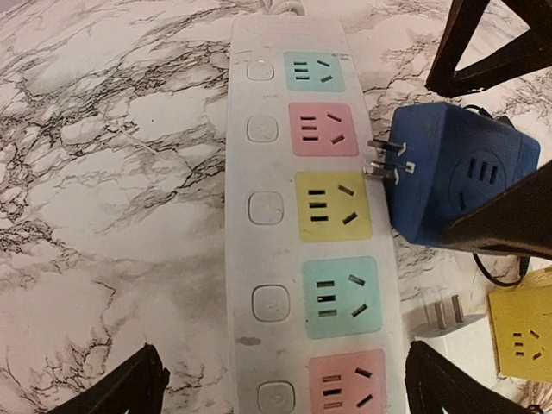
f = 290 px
Please provide the x, y, z coordinates, in inches, of the blue cube plug in a frame centered at the closed fingertips of the gripper and aligned with the camera (x right, y down, z forward). Answer: (2.8, -3.0, 0.2)
With the camera at the origin and axes x right, y down, z forward, what are the coordinates of the white charger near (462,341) in inches? Answer: (3.6, 2.5, 4.6)
where's the white power strip relative to the fingertips? xyz in inches, axes x right, y down, z forward Answer: (0.5, -0.3, 0.9)
